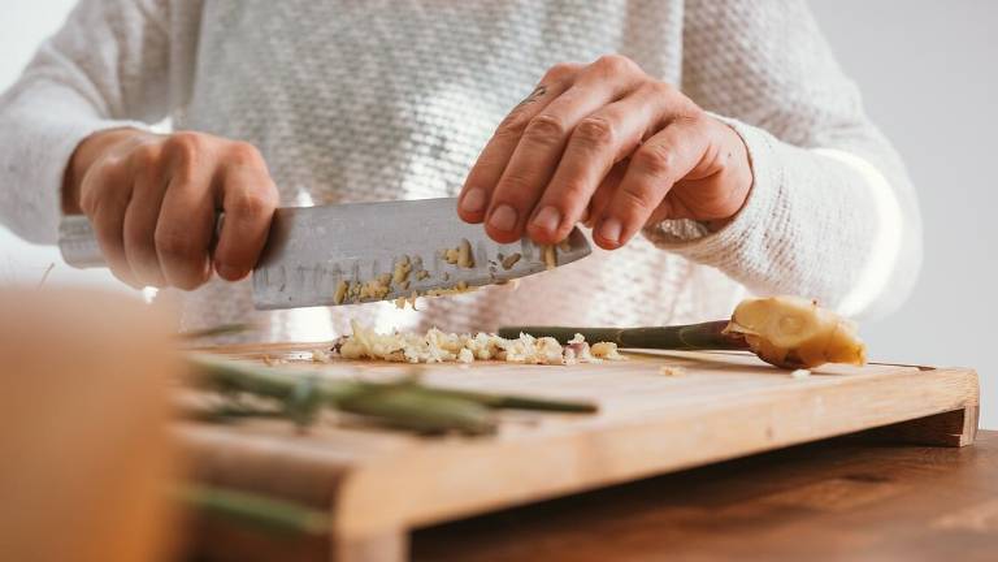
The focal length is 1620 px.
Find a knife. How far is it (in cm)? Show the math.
Position in the image: (367, 253)
Edge pixels: (63, 253), (589, 253)
Size in the image = 589 - 63 = 526 px
True size ≈ 29.0 cm
Distance from the camera = focal length * true size / size in the image = 1620 * 29.0 / 526 = 89.3 cm
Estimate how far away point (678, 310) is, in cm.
131.2
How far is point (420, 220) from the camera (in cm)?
87.5
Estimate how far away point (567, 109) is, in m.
0.849
